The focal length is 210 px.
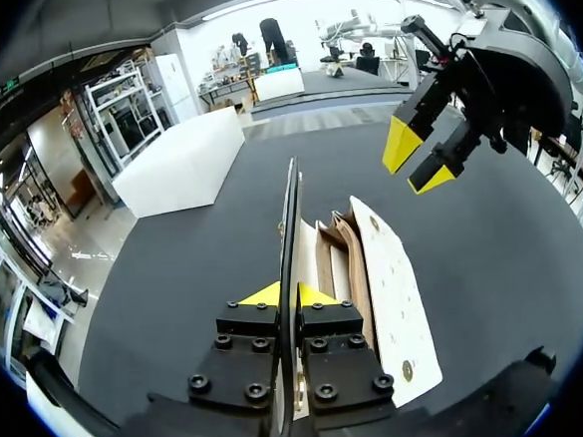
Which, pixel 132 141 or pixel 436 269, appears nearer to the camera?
pixel 436 269

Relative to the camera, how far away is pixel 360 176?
0.45m

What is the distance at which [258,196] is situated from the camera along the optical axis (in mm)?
476

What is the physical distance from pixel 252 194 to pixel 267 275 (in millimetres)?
227

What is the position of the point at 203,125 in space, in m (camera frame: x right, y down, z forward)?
(-0.265, -0.280, 0.554)

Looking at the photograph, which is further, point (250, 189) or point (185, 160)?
point (250, 189)

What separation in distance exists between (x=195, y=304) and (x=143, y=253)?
0.783ft

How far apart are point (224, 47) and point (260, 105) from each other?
421.0cm

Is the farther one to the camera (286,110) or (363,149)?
(286,110)

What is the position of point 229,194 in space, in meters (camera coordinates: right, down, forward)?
(-0.153, -0.060, 0.506)

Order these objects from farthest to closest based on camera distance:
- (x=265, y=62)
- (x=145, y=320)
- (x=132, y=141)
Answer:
(x=265, y=62) > (x=132, y=141) > (x=145, y=320)

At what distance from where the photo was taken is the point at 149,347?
0.24 meters

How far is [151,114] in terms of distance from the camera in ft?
8.86

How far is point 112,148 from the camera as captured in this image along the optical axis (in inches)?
71.44

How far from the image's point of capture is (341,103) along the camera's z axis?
1.03 m

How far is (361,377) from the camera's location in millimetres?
51

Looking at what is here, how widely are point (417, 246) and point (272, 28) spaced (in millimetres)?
4434

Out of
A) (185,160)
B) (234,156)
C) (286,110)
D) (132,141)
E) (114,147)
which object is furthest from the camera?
(132,141)

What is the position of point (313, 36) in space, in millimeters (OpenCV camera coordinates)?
(519, -4109, 3444)

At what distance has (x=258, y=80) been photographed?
125.0cm

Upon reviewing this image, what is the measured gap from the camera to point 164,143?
53.6 centimetres

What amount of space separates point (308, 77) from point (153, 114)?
2670mm

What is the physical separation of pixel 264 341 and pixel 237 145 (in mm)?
703
